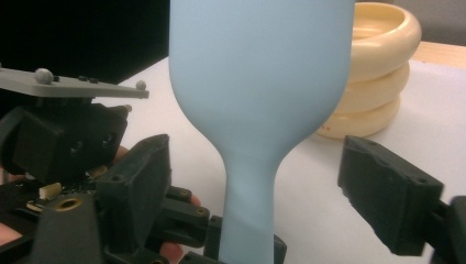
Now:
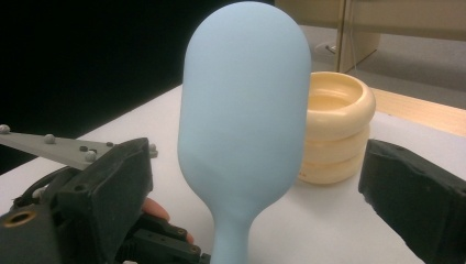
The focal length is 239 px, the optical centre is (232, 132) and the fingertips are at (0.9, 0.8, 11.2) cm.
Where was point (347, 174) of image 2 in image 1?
[380, 125]
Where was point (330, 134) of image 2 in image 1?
[362, 72]
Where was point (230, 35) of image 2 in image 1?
out of view
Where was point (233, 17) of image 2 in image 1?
out of view
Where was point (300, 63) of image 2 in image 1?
out of view
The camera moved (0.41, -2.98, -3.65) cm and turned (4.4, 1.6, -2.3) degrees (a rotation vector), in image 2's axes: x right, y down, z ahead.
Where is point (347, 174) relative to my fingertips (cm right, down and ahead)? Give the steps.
Same point in image 1: (380, 125)
Lens distortion: small
Without the rotation = (380, 125) rotated by (-4.4, -1.6, 2.3) degrees = (371, 149)
Parallax in y = 149 - 174 = -25 px
Pixels from centre = 149 - 132 = 17 px
Depth = (focal length * move down - pixels from centre * move ahead) / parallax = (239 * (-2.98) - 17 * (-3.65)) / (-25) = (-712.22 - (-62.05)) / (-25) = -650.17 / (-25) = 26.0 cm
Right of the camera ~ 12.7 cm
Down from the camera ~ 4.6 cm
From the fingertips = (right, down, depth) - fingertips = (12.7, 4.6, 26.0) - (0.9, 0.8, 11.2) = (11.8, 3.8, 14.8) cm
Would closing now pinch that exact spot? no
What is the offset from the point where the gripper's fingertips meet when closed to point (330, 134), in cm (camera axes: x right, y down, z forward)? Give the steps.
Same point in image 1: (362, 72)
Lens distortion: small
Without the rotation = (362, 72) rotated by (-4.4, -1.6, 2.3) degrees = (353, 97)
Parallax in y = 97 - 134 = -37 px
Pixels from centre = 97 - 132 = -35 px
Depth = (focal length * move down - pixels from centre * move ahead) / parallax = (239 * (-2.98) - (-35) * (-3.65)) / (-37) = (-712.22 - 127.75) / (-37) = -839.97 / (-37) = 22.7 cm
Right of the camera = (x - centre x) * depth / focal length = (330 - 232) * 22.7 / 239 = 9.3 cm
Down from the camera = (y - centre y) * depth / focal length = (134 - 132) * 22.7 / 239 = 0.2 cm
From the fingertips = (right, down, depth) - fingertips = (9.3, 0.2, 22.7) - (0.9, 0.8, 11.2) = (8.4, -0.6, 11.5) cm
Would closing now pinch that exact spot? no
